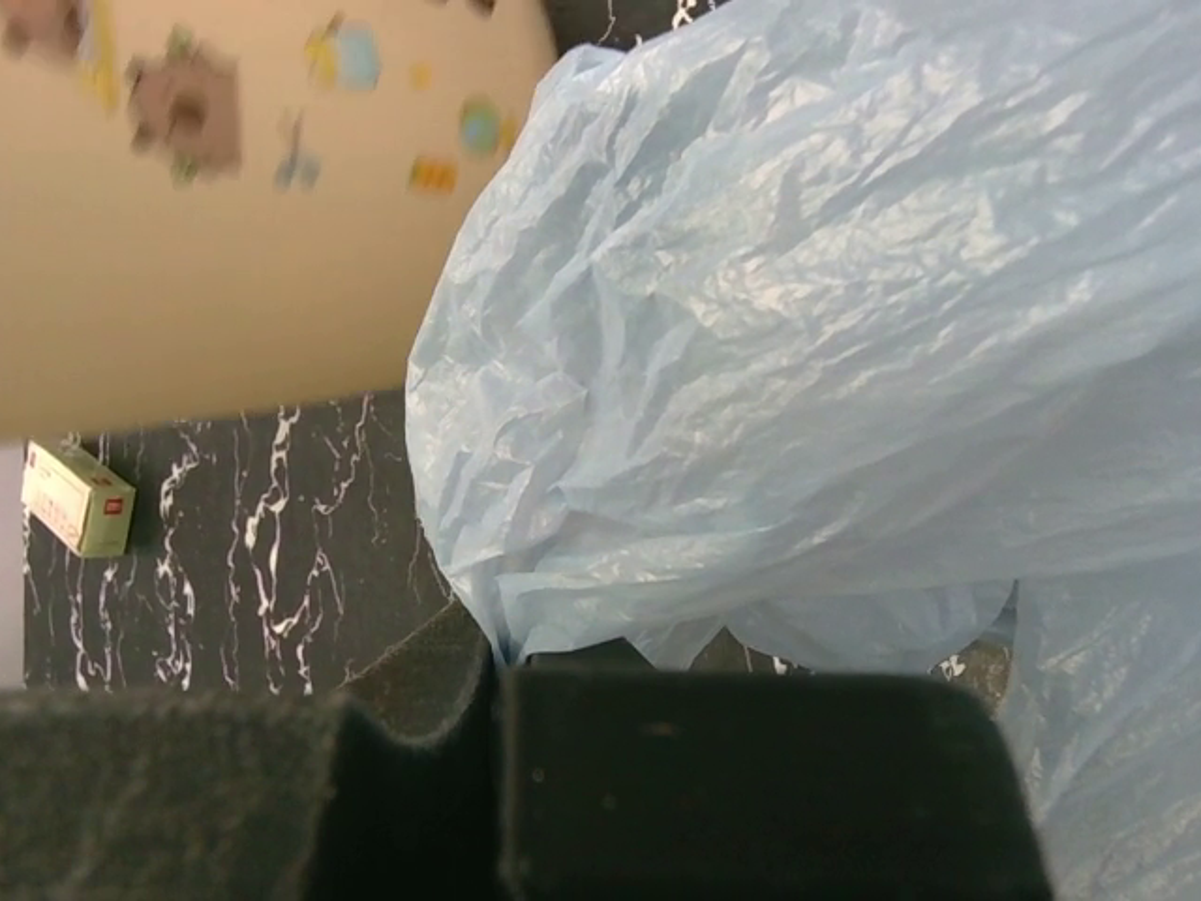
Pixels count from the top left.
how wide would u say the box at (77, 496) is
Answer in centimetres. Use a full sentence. The physical width of the box at (77, 496) comes out to 6.2 centimeters.
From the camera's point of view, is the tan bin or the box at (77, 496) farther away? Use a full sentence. Comparing the tan bin and the box at (77, 496), the more distant object is the box.
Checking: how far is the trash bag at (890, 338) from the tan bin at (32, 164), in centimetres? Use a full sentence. Going straight from the trash bag at (890, 338) to the tan bin at (32, 164) covers 20.9 centimeters.
